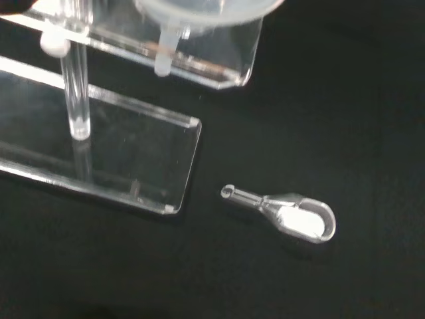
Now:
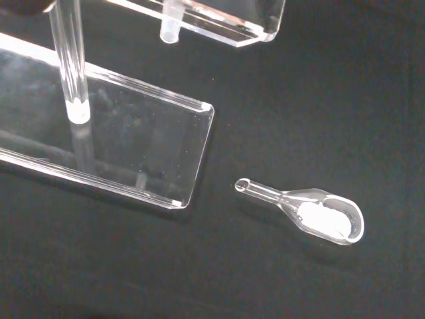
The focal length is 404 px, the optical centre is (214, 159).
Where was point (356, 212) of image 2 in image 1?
[329, 214]
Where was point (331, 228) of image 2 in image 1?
[306, 228]
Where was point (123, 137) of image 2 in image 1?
[120, 150]
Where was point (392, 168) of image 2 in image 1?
[361, 174]
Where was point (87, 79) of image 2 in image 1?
[89, 101]
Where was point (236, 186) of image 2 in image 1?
[222, 192]
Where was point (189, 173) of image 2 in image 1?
[179, 181]
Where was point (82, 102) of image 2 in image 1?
[84, 121]
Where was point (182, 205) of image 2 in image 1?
[174, 209]
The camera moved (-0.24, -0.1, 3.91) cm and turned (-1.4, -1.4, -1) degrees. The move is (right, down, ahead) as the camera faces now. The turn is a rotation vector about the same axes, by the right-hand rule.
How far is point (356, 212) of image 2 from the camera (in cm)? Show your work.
Match in image 1: (329, 214)
Lens distortion: small
Without the rotation = (329, 214) rotated by (1.4, 1.4, 1) degrees = (338, 206)
Parallax in x = 338 - 356 = -18 px
Pixels from centre = 338 - 214 = 124 px
Depth = (focal length · move right - pixels from centre · move ahead) / parallax = (404 · (-0.24) - 124 · 3.91) / (-18) = (-96.96 - 484.84) / (-18) = -581.8 / (-18) = 32.3 cm
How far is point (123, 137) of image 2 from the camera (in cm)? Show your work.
Match in image 1: (120, 150)
Lens distortion: small
Without the rotation = (120, 150) rotated by (1.4, 1.4, 1) degrees = (131, 139)
Parallax in x = 131 - 123 = 8 px, too small to triangulate
Depth ≈ 31.7 cm
